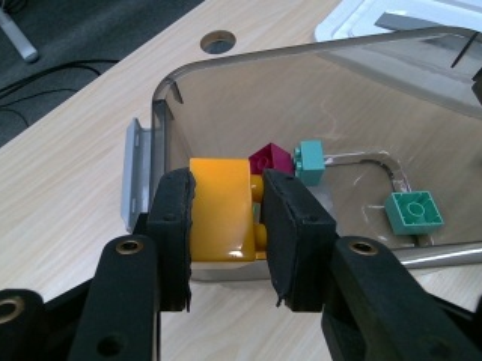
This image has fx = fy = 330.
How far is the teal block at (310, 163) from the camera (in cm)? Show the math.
Actual span ~ 2.7 cm
Edge pixels: (294, 163), (324, 163)
Apparent span = 324 - 294 = 30 px
Depth = focal length * actual span / apparent span = 330 * 2.7 / 30 = 29.7 cm
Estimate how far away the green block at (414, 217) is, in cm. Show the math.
Actual span ~ 3.8 cm
Edge pixels: (414, 191), (414, 235)
Apparent span = 235 - 191 = 44 px
Depth = focal length * actual span / apparent span = 330 * 3.8 / 44 = 28.5 cm
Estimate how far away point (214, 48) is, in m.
0.45
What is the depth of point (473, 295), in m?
0.26
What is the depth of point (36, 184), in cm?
37.9
